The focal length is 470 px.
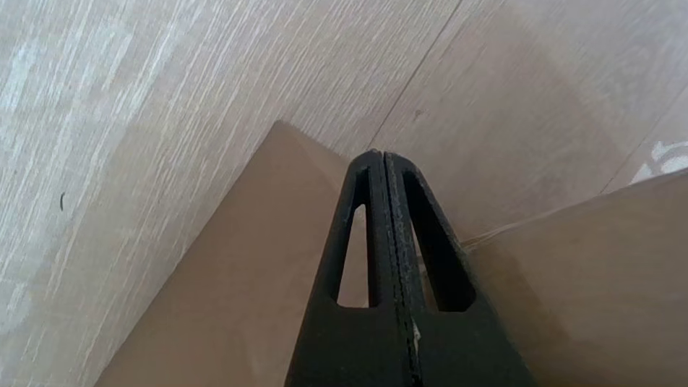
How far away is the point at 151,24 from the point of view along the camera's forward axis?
0.685 ft

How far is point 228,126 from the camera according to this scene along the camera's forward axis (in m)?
0.245

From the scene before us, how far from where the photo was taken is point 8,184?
21.6cm

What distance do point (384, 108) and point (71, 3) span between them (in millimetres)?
164

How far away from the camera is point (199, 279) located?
0.250 meters

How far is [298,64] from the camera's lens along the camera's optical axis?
0.245 meters

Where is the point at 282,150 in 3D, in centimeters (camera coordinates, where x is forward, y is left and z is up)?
(24.9, 3.2, 2.3)

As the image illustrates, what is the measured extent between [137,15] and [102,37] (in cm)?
1.8

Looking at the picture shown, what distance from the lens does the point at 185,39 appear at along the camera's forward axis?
217 millimetres

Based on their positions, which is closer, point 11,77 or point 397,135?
point 11,77

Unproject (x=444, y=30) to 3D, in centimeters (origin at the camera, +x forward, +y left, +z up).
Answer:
(27.3, -5.9, 9.5)

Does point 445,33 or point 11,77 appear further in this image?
point 445,33

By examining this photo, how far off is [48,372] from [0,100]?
0.528 ft

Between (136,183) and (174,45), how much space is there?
0.072 metres

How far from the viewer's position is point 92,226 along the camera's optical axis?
0.241m

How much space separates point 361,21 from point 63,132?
6.13 inches

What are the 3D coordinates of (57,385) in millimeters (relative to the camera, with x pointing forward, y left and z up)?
(276, 169, -113)

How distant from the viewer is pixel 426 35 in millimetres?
270

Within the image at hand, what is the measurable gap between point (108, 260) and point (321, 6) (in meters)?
0.175

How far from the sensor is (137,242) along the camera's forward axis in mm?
254
